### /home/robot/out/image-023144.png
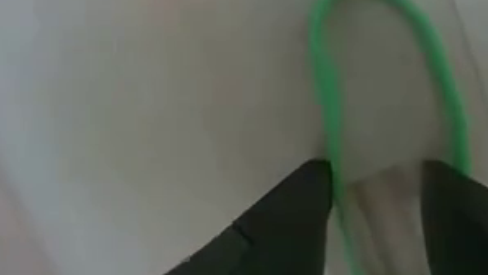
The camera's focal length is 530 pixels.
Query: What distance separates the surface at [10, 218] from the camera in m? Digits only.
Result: 0.11
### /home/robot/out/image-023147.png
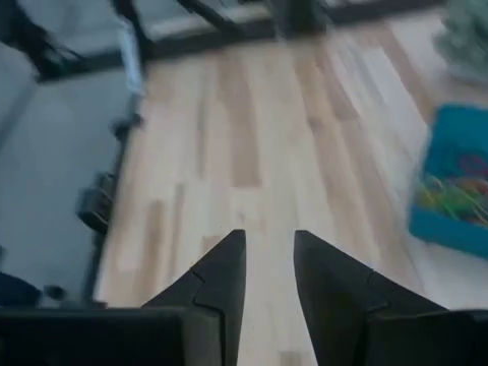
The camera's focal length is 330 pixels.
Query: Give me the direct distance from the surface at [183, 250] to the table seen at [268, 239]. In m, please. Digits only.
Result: 0.12
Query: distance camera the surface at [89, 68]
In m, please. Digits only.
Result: 0.78
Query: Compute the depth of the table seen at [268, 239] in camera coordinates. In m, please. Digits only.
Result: 0.44
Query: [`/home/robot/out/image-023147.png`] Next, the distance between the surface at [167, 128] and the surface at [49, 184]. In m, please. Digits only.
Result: 1.49
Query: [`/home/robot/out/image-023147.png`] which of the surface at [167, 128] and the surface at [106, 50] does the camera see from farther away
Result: surface at [106, 50]
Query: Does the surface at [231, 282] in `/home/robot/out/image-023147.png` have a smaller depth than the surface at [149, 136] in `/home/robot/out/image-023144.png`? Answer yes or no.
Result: Yes
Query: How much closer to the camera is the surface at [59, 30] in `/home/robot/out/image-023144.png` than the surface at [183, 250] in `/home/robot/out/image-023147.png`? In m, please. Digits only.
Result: 0.35
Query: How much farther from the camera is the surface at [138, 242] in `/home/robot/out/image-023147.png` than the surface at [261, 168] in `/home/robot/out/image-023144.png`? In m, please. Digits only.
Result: 0.36
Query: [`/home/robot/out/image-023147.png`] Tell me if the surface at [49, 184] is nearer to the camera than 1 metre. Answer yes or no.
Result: No
